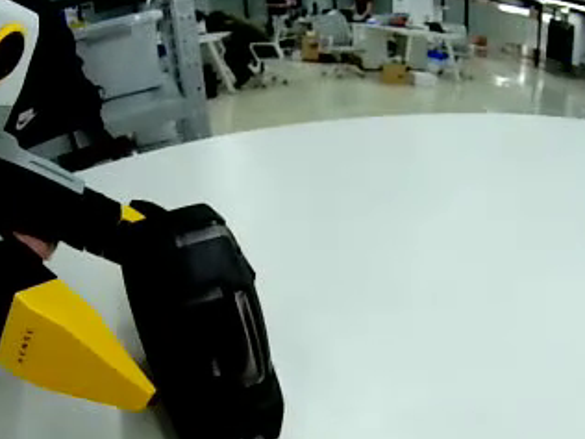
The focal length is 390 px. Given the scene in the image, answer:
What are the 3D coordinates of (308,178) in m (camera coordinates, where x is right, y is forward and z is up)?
(0.017, 0.411, 0.043)

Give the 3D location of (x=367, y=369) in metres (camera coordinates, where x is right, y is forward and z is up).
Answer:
(0.041, 0.195, -0.078)

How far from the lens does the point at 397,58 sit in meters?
4.33

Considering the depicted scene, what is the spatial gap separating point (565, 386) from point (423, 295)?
112mm

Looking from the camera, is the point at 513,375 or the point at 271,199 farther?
the point at 271,199

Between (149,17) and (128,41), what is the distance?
102 millimetres

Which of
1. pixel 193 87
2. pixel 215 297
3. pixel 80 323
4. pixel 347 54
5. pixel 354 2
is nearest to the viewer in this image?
pixel 80 323

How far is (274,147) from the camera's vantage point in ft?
1.64

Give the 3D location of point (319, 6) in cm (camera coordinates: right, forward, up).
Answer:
(49.1, 563.3, 343.2)

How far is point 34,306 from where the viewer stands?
0.280 ft

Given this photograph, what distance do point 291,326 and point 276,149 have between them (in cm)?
30.9

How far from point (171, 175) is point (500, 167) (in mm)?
399

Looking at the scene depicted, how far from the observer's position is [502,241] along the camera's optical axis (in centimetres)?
29.6

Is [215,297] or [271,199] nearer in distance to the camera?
[215,297]

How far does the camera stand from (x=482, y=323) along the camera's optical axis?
0.718 feet

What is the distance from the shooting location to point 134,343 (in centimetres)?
21.8

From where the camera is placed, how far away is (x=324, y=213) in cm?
34.3

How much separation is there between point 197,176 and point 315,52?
512.0 centimetres

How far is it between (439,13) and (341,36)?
1.79 m

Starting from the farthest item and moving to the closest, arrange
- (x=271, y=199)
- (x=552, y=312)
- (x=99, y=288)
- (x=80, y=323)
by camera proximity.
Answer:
(x=271, y=199), (x=99, y=288), (x=552, y=312), (x=80, y=323)

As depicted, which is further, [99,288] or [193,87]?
[193,87]

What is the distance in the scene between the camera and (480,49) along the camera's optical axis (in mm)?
5085

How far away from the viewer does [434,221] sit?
327mm
